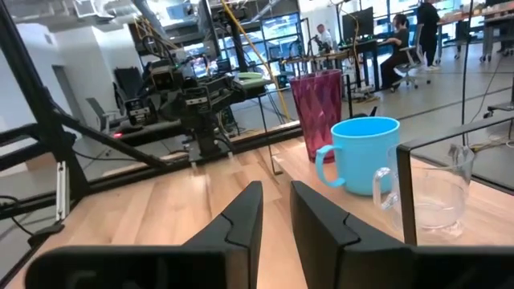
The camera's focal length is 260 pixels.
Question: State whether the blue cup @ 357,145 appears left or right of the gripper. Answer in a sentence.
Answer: The side of the gripper that the blue cup @ 357,145 is on is the right.

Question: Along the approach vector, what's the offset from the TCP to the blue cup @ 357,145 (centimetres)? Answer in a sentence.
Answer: Along the tool axis, the blue cup @ 357,145 sits beyond the tool tip by 21.0 cm.

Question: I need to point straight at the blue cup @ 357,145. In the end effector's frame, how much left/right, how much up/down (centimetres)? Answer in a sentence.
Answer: To line the gripper up with the blue cup @ 357,145 in its own frame, it should move 11.7 cm to the right and 5.9 cm down.

